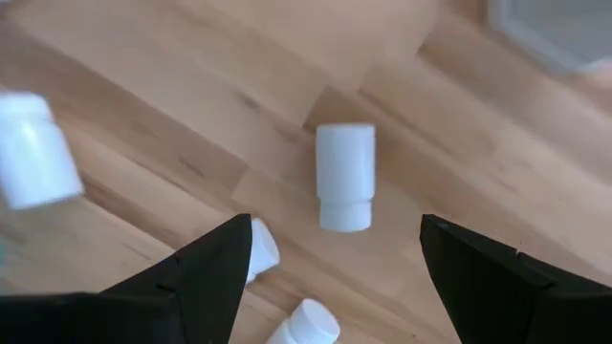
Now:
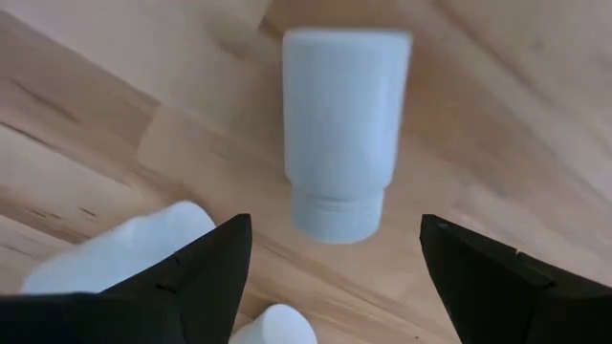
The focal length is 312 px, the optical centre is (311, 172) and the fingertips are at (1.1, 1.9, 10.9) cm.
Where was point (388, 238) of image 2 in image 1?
[382, 248]
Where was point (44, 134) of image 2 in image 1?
[183, 183]
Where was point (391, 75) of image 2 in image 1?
[367, 142]
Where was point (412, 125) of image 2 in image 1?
[385, 175]
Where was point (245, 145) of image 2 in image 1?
[293, 188]
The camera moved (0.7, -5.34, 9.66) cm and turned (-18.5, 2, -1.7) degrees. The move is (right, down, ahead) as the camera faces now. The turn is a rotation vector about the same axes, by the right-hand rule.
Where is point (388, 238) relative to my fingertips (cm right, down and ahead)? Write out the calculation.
Same point in image 1: (382, 248)
Lens distortion: small
Without the rotation = (382, 248) rotated by (18.5, -2, 1.7) degrees = (368, 147)
Disparity in y = 147 - 238 = -91 px
Pixels from centre = 147 - 172 = -25 px
Depth = (focal length * move down - pixels from centre * move ahead) / disparity = (312 * (-5.34) - (-25) * 9.66) / (-91) = (-1666.08 - (-241.5)) / (-91) = -1424.58 / (-91) = 15.7 cm
Right of the camera = (x - centre x) * depth / focal length = (388 - 311) * 15.7 / 312 = 3.9 cm
Down from the camera = (y - centre y) * depth / focal length = (238 - 172) * 15.7 / 312 = 3.3 cm
From the fingertips = (right, down, depth) - fingertips = (3.9, 3.3, 15.7) - (1.1, 1.9, 10.9) = (2.8, 1.4, 4.8) cm
Between the fingers? no
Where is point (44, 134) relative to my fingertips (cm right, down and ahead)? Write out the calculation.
Same point in image 1: (183, 183)
Lens distortion: small
Without the rotation = (183, 183) rotated by (18.5, -2, 1.7) degrees = (165, 75)
Disparity in x = 165 - 44 = 121 px
Pixels from centre = 165 - 311 = -146 px
Depth = (focal length * move right - pixels from centre * move ahead) / disparity = (312 * 0.7 - (-146) * 9.66) / 121 = (218.4 - (-1410.36)) / 121 = 1628.76 / 121 = 13.5 cm
Right of the camera ≈ -11.7 cm
Down from the camera ≈ -1.7 cm
From the fingertips = (right, down, depth) - fingertips = (-11.7, -1.7, 13.5) - (1.1, 1.9, 10.9) = (-12.8, -3.6, 2.6) cm
Between the fingers? no
